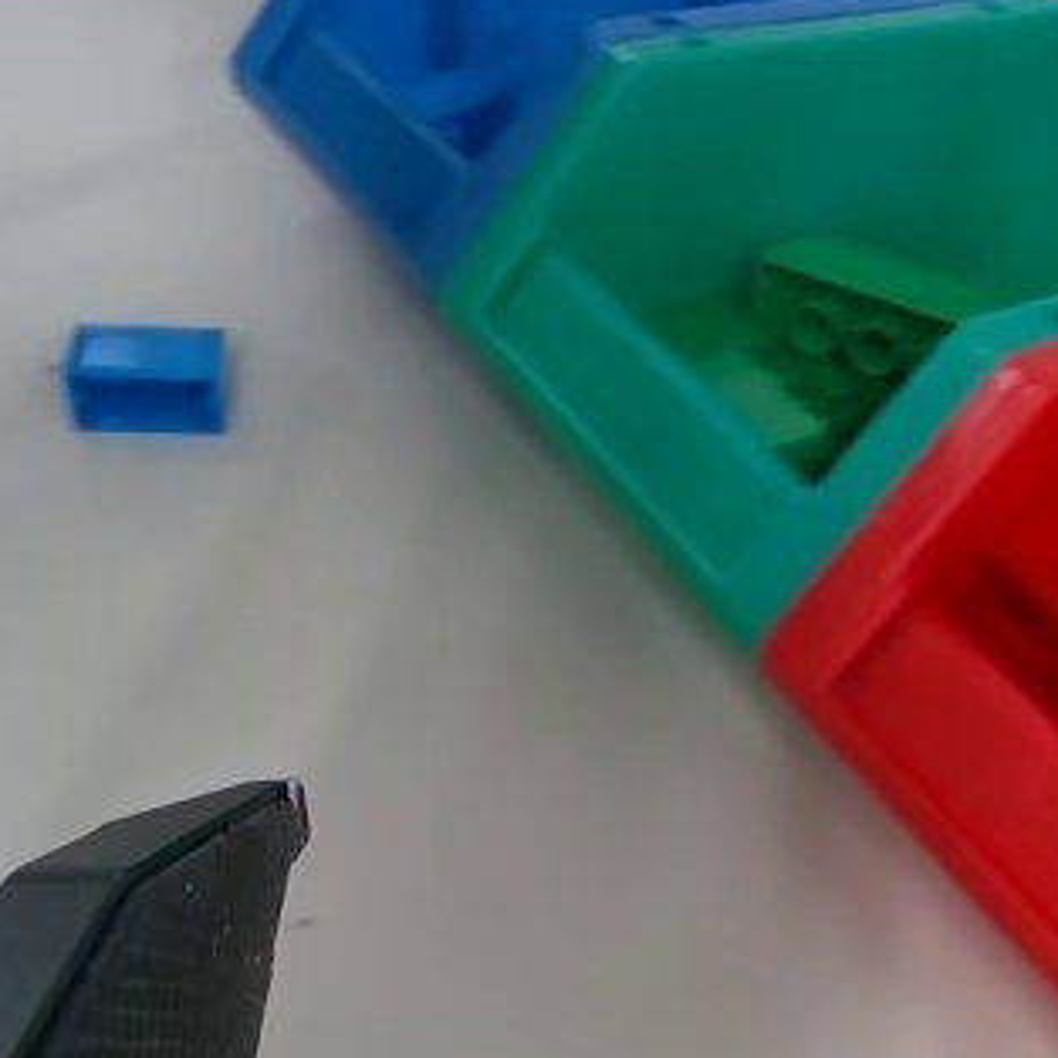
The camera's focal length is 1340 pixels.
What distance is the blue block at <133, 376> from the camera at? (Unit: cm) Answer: 27.6 centimetres.
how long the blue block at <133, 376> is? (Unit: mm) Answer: 32 millimetres.
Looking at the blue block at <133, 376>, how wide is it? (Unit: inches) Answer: 0.8 inches.
